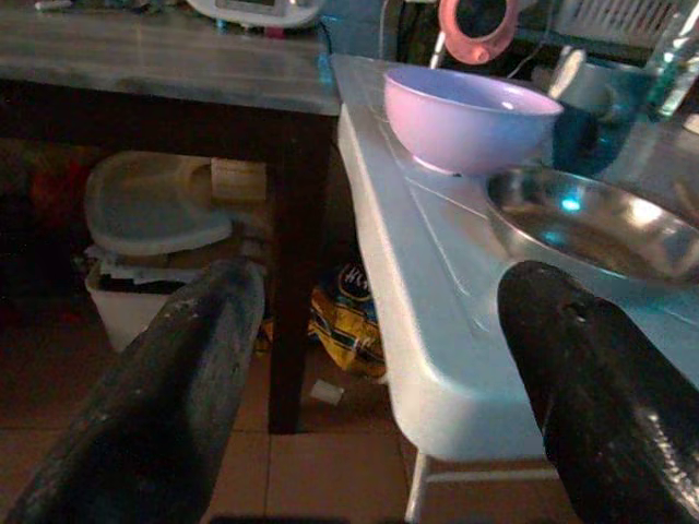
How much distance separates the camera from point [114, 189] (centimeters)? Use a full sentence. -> Looking through the camera, point [114, 189] is about 100.2 cm away.
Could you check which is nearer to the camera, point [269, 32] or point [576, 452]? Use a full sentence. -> Between point [269, 32] and point [576, 452], the one closer to the camera is point [576, 452].
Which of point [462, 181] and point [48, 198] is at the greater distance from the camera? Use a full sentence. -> Given point [462, 181] and point [48, 198], the farther one from the lens is point [48, 198].
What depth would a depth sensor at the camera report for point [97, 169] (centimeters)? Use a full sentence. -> Point [97, 169] sits 101.2 cm from the camera.
